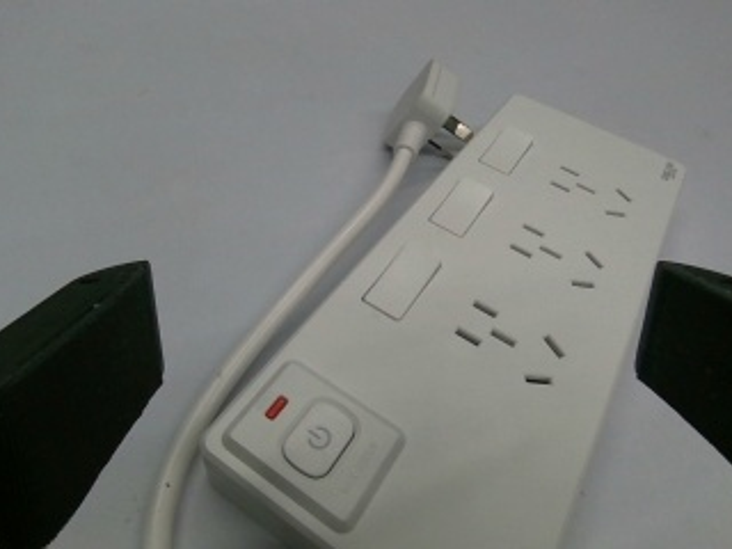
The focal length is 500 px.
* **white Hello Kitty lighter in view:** No.
* **point [460, 264] distance to camera (inches):** 6.7
* **distance from camera to point [378, 72] (inches):** 11.3
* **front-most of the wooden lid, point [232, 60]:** Not in view.
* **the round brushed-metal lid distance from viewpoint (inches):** Round brushed-metal lid not found.
* **plug (x, y):** [428, 104]
